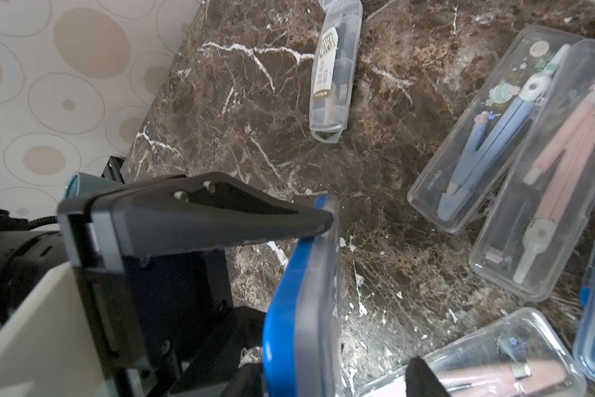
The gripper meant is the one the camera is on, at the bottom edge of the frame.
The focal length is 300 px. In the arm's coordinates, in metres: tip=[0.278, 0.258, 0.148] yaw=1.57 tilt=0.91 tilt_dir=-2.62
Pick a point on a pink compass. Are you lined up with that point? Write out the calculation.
Pink compass: pixel (570, 136)
Where the gripper would land if it went straight down: (333, 376)
Offset right in the image ≈ 0.090 m
Offset up in the image ≈ 0.110 m
Image right, in the arm's axes = (cos(yaw), sin(yaw)) = (cos(1.57), sin(1.57)) = (0.001, 1.000)
Image up, in the arm's axes = (-sin(yaw), cos(yaw)) = (-1.000, 0.001)
Move = offset right × image right + offset up × image up = 0.090 × (0.001, 1.000) + 0.110 × (-1.000, 0.001) = (-0.110, 0.090) m
New position = tip + move = (0.278, 0.258) + (-0.110, 0.090) = (0.168, 0.348) m
Distance to move = √((-0.110)² + 0.090²) = 0.142 m
Lined up (within 0.02 m)? 0.142 ≥ 0.02, so no
